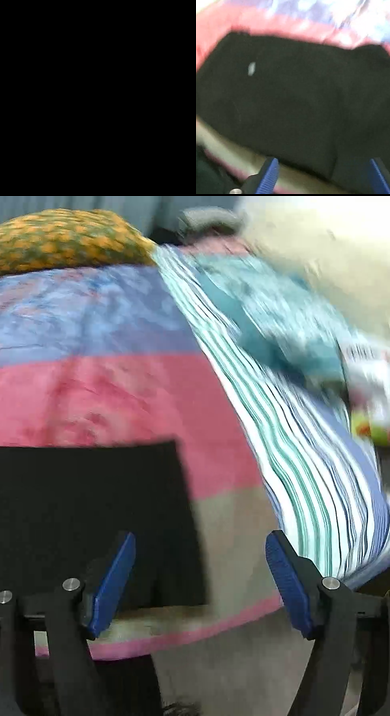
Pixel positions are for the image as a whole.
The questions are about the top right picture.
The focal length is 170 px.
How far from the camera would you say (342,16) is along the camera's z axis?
40.9 cm

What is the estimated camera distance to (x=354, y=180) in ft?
0.548

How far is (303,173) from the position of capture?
18.2cm

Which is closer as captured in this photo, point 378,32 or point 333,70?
point 333,70

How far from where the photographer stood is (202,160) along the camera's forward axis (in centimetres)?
19.6

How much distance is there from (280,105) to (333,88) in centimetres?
7.9

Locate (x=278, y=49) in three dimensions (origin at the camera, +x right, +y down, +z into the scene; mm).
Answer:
(-25, -77, 264)

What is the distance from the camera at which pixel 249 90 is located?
22.8cm

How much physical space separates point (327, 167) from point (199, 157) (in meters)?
0.175

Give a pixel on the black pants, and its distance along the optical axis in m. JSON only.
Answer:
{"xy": [338, 105], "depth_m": 0.219}

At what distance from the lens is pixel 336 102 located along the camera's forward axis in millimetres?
222

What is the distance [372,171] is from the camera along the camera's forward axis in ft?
0.300

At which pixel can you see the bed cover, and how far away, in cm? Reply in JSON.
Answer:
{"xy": [378, 17], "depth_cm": 43.5}

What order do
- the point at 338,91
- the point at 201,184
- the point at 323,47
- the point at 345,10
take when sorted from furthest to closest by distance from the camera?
1. the point at 345,10
2. the point at 323,47
3. the point at 338,91
4. the point at 201,184

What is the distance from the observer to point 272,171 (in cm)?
10.1

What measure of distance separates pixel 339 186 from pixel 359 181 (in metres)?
0.025

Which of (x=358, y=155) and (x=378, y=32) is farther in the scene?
(x=378, y=32)

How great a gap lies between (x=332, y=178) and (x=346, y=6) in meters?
0.491

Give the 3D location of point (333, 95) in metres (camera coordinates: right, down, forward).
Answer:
(0.057, -0.002, 0.228)
